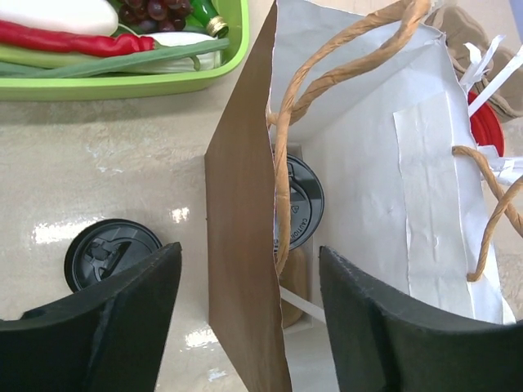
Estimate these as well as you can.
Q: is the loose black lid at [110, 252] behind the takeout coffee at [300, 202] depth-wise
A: Yes
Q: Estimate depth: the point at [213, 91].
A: About 16.7 inches from the camera.
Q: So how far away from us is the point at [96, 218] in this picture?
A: 14.0 inches or so.
